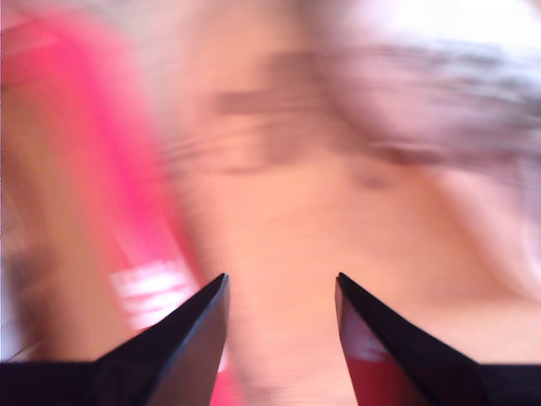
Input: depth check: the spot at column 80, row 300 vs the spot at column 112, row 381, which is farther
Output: the spot at column 80, row 300
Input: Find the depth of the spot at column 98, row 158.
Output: approximately 10.6 inches
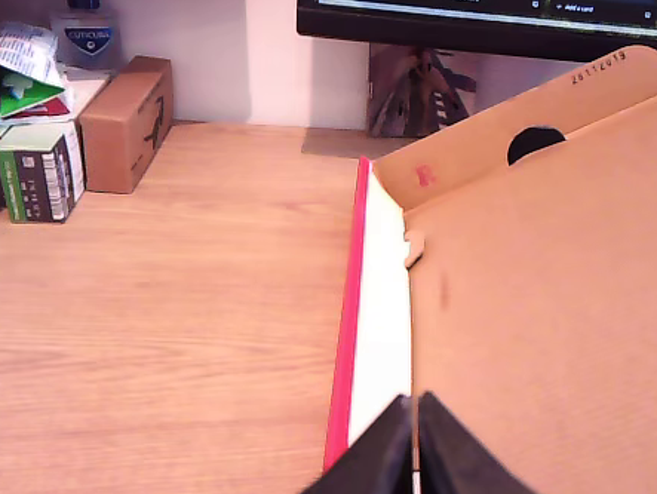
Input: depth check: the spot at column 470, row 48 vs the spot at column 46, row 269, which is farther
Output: the spot at column 470, row 48
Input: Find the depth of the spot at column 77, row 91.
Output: approximately 20.0 inches
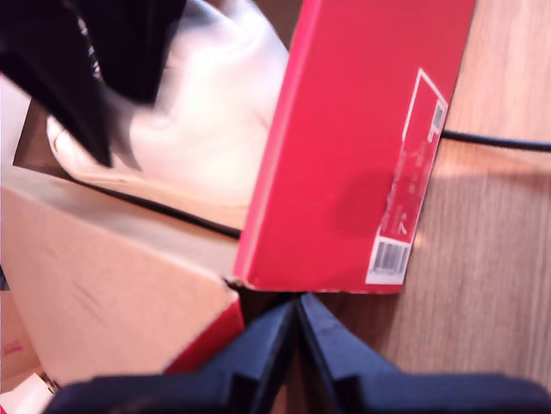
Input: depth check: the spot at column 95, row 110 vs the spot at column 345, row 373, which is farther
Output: the spot at column 95, row 110
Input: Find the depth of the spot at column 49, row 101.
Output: approximately 6.0 inches
